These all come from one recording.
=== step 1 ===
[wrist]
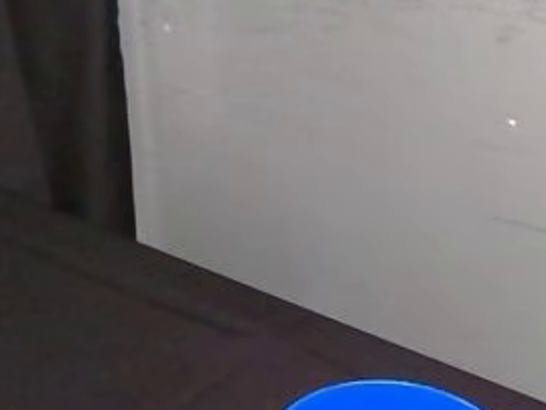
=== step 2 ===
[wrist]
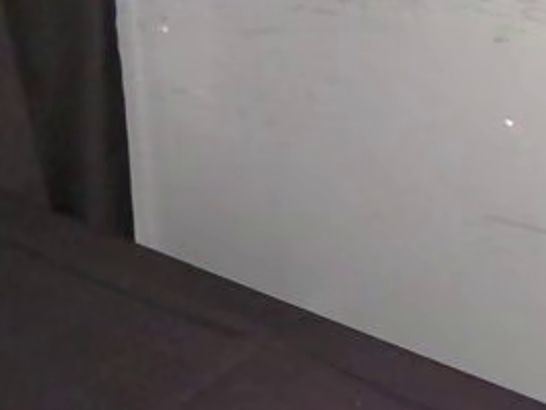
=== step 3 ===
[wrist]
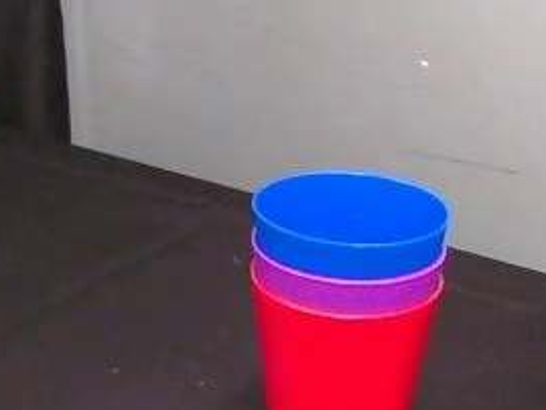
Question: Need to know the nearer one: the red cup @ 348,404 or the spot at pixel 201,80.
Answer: It looks like the red cup @ 348,404 is nearer.

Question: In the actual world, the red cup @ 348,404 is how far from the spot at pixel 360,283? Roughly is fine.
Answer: Around 46 millimeters.

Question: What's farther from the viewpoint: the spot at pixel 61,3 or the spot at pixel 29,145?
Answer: The spot at pixel 61,3 is deeper.

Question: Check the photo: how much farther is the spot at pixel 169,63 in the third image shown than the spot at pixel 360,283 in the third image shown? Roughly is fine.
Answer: About 700 millimeters.

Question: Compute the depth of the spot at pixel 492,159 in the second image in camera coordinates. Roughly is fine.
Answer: 682 millimeters from the camera.

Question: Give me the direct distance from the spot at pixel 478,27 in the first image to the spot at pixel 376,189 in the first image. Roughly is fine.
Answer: roughly 188 millimeters

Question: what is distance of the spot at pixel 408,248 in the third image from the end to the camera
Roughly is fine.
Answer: 768 millimeters from the camera.

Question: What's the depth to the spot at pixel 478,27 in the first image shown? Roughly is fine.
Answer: Somewhere near 657 millimeters.

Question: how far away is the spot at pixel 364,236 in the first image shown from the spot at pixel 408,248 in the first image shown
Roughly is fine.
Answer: Just about 52 millimeters.

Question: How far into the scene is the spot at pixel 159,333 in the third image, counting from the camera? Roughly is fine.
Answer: The camera is 381 millimeters from the spot at pixel 159,333 in the third image.

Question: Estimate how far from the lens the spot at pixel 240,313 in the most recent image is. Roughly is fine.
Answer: The depth is 399 millimeters.

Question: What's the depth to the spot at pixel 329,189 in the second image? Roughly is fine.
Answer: Around 806 millimeters.

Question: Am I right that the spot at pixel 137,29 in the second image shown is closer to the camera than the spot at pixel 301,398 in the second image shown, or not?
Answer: no

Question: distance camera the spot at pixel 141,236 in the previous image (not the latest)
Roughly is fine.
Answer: 1021 millimeters from the camera.

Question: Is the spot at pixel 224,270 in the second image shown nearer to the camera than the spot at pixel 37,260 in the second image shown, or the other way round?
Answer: the spot at pixel 37,260 in the second image shown

